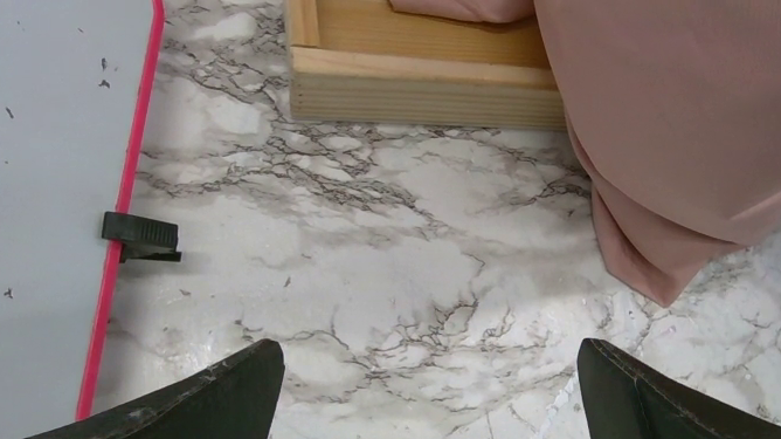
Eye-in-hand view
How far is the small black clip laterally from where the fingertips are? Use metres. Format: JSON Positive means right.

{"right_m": -0.140}

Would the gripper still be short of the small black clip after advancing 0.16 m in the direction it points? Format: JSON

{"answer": false}

